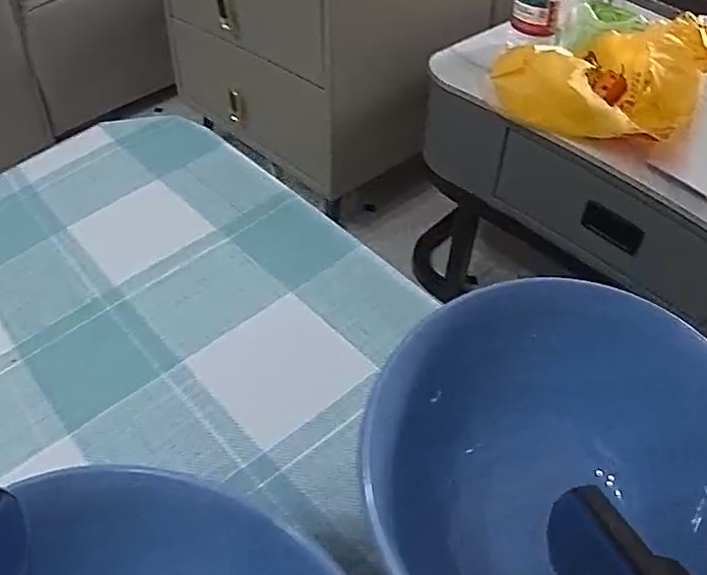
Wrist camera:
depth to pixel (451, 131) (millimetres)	778
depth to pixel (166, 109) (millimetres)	1323
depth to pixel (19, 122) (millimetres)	1101
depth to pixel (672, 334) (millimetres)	249
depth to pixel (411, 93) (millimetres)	918
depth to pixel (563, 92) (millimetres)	590
